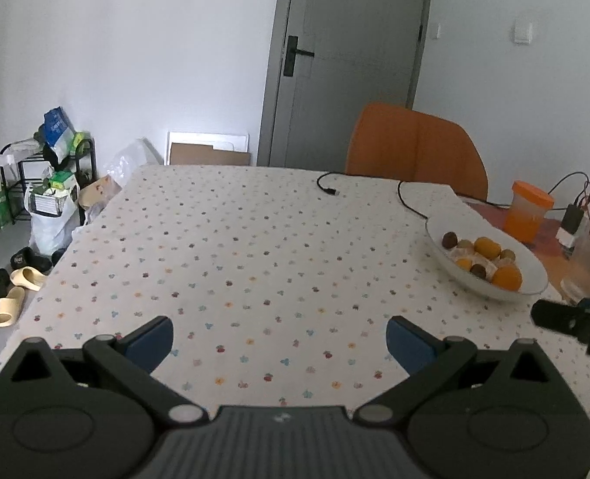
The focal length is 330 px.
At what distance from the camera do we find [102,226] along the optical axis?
377mm

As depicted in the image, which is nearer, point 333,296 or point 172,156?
point 333,296

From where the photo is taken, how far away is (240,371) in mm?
235

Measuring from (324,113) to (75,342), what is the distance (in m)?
1.757

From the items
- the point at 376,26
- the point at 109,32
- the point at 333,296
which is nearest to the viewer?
the point at 333,296

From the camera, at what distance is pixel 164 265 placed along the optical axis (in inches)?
13.15

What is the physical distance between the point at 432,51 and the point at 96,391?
2.007m

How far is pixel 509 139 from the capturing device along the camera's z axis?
105.1cm

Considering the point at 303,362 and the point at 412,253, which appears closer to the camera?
the point at 303,362

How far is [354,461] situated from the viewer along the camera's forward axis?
0.149 ft

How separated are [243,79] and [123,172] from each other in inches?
31.80

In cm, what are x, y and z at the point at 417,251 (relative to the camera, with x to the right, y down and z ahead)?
(17.2, 1.6, 43.7)

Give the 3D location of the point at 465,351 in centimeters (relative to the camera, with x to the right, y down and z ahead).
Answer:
(5.1, 3.3, 8.4)

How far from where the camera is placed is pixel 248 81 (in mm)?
1604

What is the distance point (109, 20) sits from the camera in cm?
125.5

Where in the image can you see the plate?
[437,234]

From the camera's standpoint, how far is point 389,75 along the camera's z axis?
167.4 cm

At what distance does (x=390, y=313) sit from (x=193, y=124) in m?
1.664
